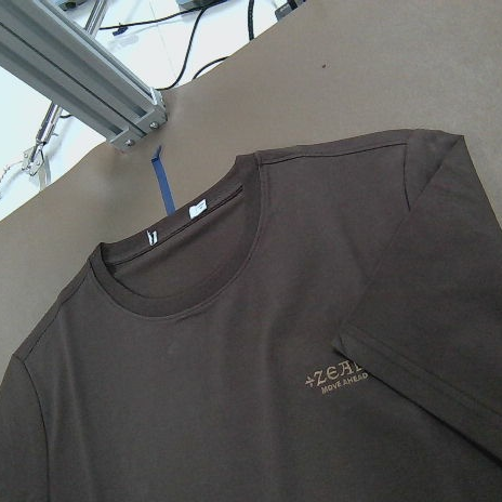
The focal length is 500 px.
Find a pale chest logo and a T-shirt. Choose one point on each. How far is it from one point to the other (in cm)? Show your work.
Pale chest logo: at (342, 373), depth ≈ 36.1 cm
T-shirt: at (324, 341), depth ≈ 37.5 cm
Difference across the image ≈ 2.4 cm
Depth difference = 37.5 - 36.1 = 1.4 cm
Straight-line distance = sqrt(difference across the image^2 + depth difference^2) = sqrt(2.4^2 + 1.4^2) = 2.8 cm
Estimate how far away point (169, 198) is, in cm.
49.3
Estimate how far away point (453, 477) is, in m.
0.31
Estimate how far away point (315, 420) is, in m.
0.36
